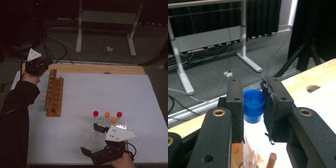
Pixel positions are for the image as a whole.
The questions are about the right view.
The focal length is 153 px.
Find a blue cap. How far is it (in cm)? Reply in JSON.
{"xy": [255, 109], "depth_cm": 9.0}
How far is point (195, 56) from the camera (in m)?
1.935
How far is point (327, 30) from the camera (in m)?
1.179
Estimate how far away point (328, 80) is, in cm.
46.9
